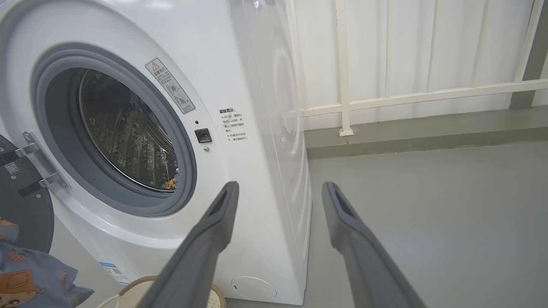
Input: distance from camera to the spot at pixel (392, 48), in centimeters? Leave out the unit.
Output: 90.3
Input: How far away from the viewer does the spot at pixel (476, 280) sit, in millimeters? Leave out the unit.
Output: 460
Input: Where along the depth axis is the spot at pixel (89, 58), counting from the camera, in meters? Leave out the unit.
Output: 0.298
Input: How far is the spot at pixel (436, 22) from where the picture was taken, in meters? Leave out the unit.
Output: 0.822
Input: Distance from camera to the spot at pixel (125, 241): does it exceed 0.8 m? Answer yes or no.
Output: No.
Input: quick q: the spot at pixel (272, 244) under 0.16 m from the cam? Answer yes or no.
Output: No.
